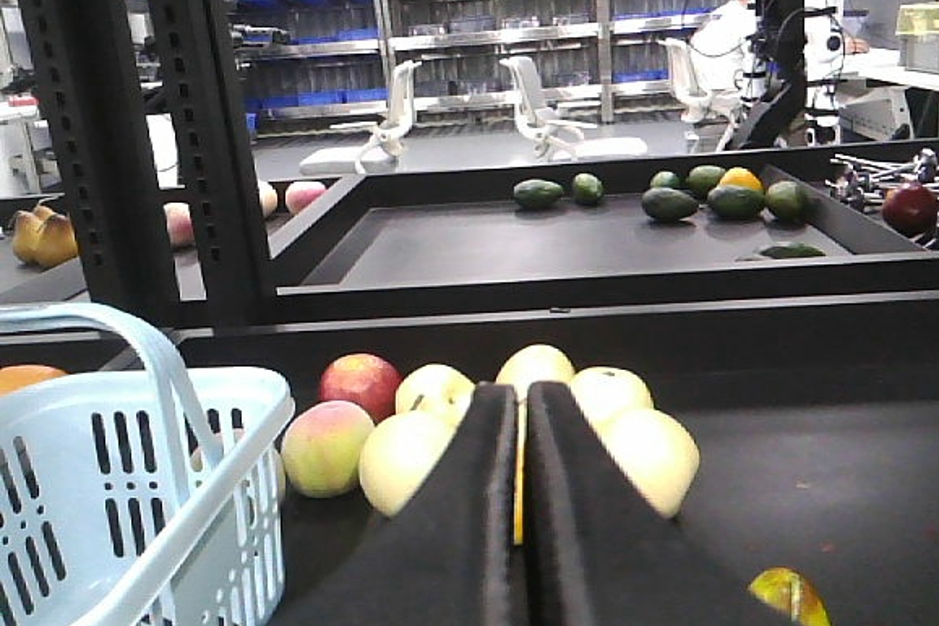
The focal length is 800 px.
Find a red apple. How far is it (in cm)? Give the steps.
Location: (910, 210)
Edges: (899, 186), (922, 232)
Size in the image = sqrt((922 - 899)^2 + (232 - 186)^2) = 51 px
True size: about 7.7 cm
Depth = focal length * true size / size in the image = 800 * 7.7 / 51 = 120.8 cm
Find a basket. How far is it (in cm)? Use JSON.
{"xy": [91, 485], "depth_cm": 55.5}
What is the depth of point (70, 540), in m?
0.55
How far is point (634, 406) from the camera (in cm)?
64.2
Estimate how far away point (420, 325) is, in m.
0.82
